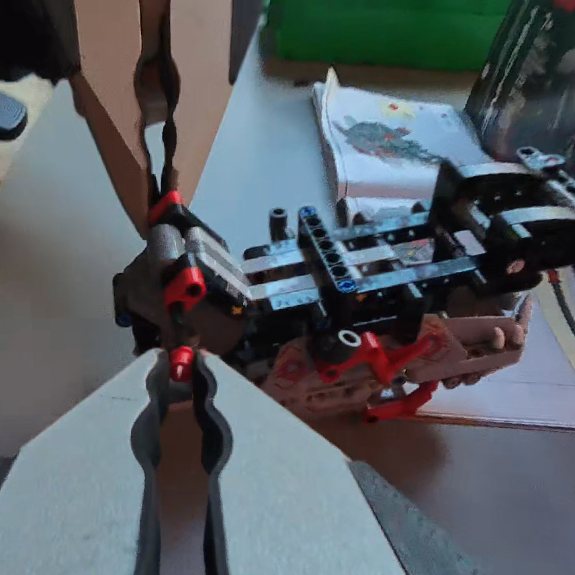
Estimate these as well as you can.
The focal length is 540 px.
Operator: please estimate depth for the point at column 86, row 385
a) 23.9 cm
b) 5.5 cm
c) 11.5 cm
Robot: a
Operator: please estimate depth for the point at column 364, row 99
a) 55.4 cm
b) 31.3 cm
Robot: a
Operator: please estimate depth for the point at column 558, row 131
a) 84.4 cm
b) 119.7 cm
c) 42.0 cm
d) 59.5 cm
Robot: c
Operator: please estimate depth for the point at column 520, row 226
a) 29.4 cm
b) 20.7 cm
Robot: b
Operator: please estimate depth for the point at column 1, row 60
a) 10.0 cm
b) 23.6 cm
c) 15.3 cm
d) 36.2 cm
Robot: d
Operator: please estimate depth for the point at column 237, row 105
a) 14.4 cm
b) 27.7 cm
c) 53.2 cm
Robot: c
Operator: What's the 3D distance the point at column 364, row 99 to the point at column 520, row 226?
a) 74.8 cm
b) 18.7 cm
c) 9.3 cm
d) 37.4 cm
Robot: d
